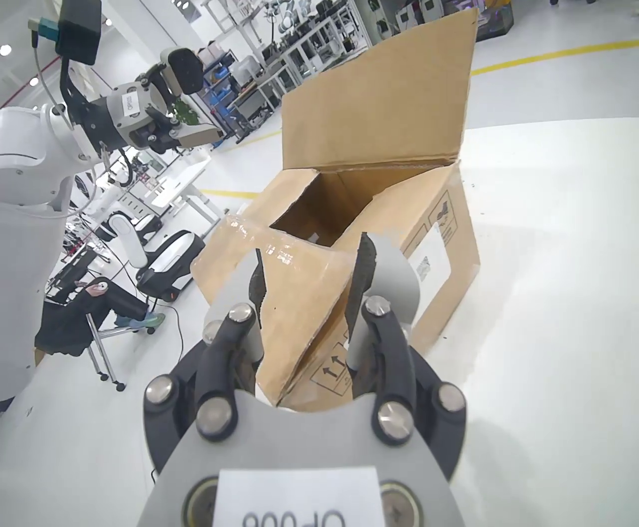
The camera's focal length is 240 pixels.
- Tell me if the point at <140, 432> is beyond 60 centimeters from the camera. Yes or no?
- yes
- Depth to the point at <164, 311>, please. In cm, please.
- ~218.9 centimeters
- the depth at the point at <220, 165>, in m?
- ~4.643 meters
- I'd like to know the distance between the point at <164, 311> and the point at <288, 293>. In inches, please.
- ~96.4 inches
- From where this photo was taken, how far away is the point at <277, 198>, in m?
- ~0.352 meters
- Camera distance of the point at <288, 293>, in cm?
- ~20.1 centimeters
